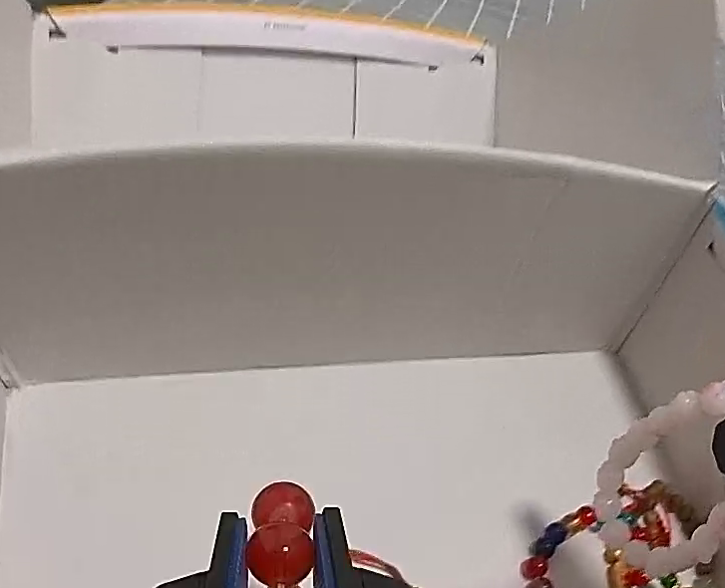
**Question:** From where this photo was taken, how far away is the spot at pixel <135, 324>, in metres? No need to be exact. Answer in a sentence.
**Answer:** The estimated depth of the spot at pixel <135, 324> from the camera is 0.23 m.

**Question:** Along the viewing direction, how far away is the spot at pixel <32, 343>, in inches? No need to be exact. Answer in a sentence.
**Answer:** The distance between the lens and the spot at pixel <32, 343> is 9 in.

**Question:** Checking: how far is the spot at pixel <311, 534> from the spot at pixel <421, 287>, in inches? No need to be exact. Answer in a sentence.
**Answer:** The distance from the spot at pixel <311, 534> to the spot at pixel <421, 287> is 6 in.

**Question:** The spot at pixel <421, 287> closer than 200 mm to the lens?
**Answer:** no

